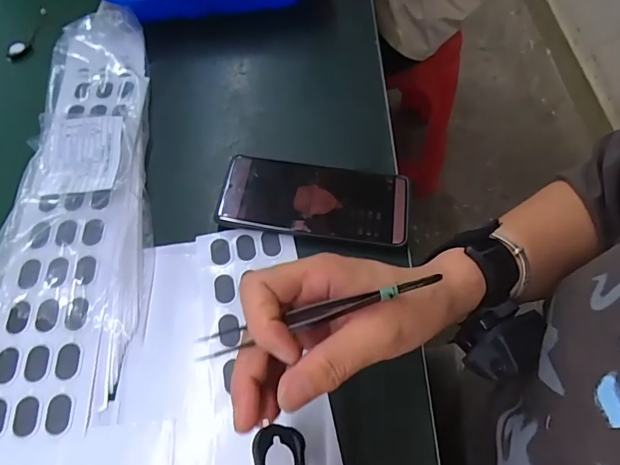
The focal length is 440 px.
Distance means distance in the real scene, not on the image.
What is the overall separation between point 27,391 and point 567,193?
1.392 feet

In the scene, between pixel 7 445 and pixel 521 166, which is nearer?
pixel 7 445

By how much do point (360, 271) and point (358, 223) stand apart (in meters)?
0.138

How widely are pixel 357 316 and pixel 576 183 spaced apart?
24.5cm

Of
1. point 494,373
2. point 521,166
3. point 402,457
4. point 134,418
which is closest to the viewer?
point 494,373

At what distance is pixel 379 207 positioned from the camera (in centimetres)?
37.8

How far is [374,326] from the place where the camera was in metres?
0.222

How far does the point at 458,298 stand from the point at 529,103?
1.417m

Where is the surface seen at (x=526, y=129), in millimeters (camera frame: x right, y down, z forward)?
(673, -319, 1363)

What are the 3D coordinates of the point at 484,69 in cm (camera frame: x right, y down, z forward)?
(58.7, -55.1, 147.9)

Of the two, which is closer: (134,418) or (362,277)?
(362,277)

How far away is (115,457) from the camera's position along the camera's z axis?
0.935 ft

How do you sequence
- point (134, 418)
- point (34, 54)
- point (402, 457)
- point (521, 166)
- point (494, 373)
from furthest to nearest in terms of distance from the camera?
point (521, 166) → point (34, 54) → point (402, 457) → point (134, 418) → point (494, 373)

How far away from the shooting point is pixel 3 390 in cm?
30.0

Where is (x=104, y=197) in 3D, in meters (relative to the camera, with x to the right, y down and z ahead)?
(-0.167, -0.029, 0.355)

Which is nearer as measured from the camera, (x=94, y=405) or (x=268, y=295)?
(x=268, y=295)

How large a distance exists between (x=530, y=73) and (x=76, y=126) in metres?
1.579

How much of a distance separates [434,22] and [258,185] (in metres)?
0.641

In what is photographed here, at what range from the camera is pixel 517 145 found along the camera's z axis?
1.314 meters

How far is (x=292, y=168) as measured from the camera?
39.7cm

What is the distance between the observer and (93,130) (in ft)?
1.264

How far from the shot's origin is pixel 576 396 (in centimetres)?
23.8

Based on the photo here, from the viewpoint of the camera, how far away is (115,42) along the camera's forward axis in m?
0.472
